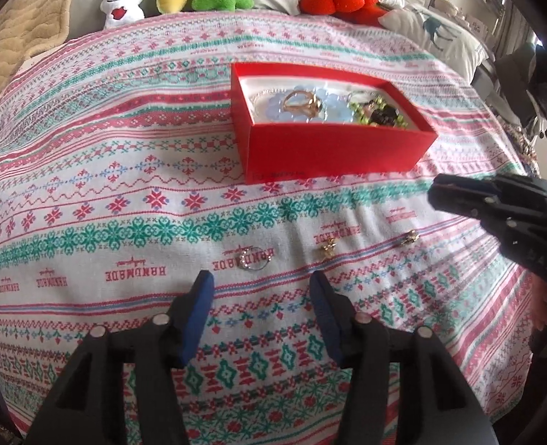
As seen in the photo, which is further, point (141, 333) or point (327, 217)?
point (327, 217)

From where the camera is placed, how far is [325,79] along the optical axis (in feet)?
0.589

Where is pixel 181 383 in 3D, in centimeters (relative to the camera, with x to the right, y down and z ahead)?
(-4.7, 8.5, 8.8)

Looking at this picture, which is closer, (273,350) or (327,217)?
(273,350)

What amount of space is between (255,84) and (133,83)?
0.457 feet

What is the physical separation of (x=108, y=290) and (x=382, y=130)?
209mm

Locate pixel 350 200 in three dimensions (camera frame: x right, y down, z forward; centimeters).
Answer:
(6.0, -1.7, 16.6)

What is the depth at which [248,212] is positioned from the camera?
0.482ft

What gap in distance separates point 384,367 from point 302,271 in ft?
0.286

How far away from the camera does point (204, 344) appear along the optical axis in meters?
0.103

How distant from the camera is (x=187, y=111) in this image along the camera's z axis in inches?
7.21

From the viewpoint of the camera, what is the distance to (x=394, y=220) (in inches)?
6.53

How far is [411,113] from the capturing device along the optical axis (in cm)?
17.5

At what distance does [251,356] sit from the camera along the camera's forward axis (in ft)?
0.344

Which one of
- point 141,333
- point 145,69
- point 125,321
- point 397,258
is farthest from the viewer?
point 145,69

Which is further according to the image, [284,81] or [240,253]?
[284,81]

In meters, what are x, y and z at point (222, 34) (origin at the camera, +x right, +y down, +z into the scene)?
(-0.076, -0.297, 0.253)

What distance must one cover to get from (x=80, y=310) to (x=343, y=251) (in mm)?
178

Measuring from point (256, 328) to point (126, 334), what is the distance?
0.070 metres

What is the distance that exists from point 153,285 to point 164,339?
54 millimetres

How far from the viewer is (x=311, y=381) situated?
10.0 centimetres

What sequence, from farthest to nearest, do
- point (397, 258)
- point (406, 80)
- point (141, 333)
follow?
1. point (406, 80)
2. point (397, 258)
3. point (141, 333)

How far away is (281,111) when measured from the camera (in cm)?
14.6
